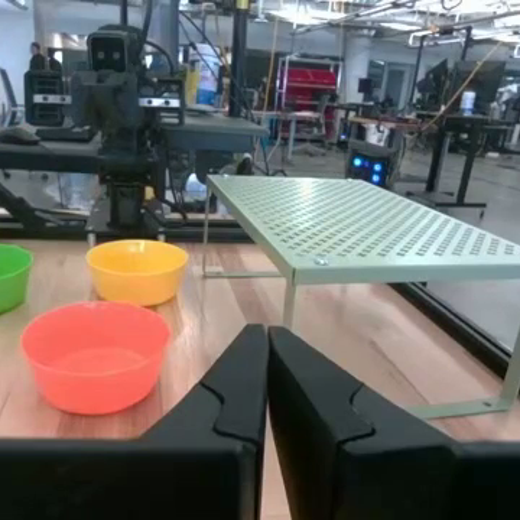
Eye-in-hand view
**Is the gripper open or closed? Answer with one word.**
Closed

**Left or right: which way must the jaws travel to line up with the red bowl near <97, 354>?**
left

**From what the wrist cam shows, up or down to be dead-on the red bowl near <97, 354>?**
down

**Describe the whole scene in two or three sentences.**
A black gripper reaches over a light wood-look tabletop that holds green, yellow and red bowls on the left and a pale green perforated metal rack on the right. Behind the table is black robotic equipment. The background is a busy workshop or lab with desks, monitors and cables.

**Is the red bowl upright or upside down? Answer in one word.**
Upright

